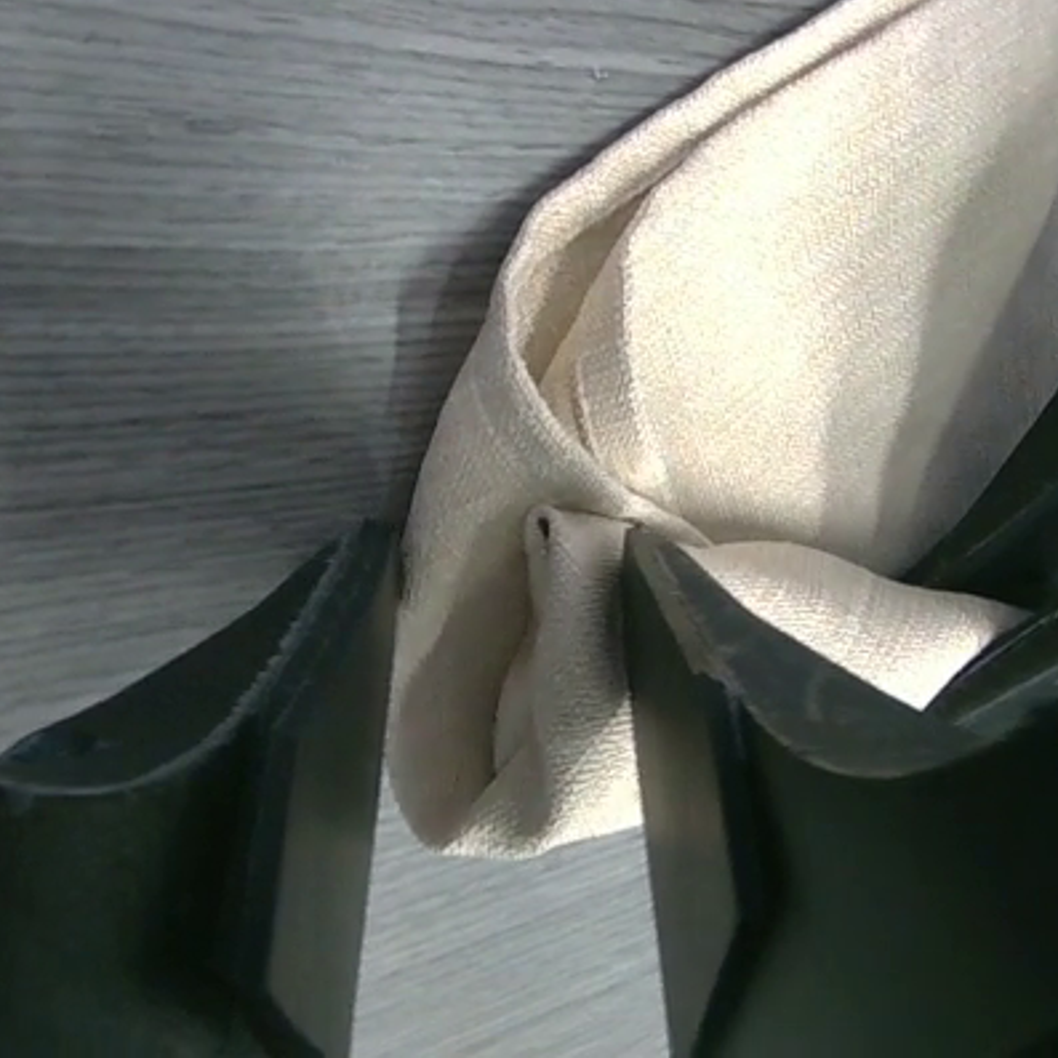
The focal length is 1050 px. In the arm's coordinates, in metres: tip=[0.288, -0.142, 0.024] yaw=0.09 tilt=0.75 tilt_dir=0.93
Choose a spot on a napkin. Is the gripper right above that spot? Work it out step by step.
Napkin: at (848, 313)
Going straight down, the gripper lands at: (506, 552)
Offset right in the image ≈ 0.076 m
Offset up in the image ≈ 0.023 m
Image right, in the arm's axes = (cos(yaw), sin(yaw)) = (cos(0.09), sin(0.09)) = (0.996, 0.090)
Image up, in the arm's axes = (-sin(yaw), cos(yaw)) = (-0.090, 0.996)
Move = offset right × image right + offset up × image up = 0.076 × (0.996, 0.090) + 0.023 × (-0.090, 0.996) = (0.074, 0.030) m
Goal = tip + move = (0.288, -0.142) + (0.074, 0.030) = (0.362, -0.112) m
Distance to move = √(0.074² + 0.030²) = 0.080 m
Lined up (within 0.02 m)? 0.080 ≥ 0.02, so no
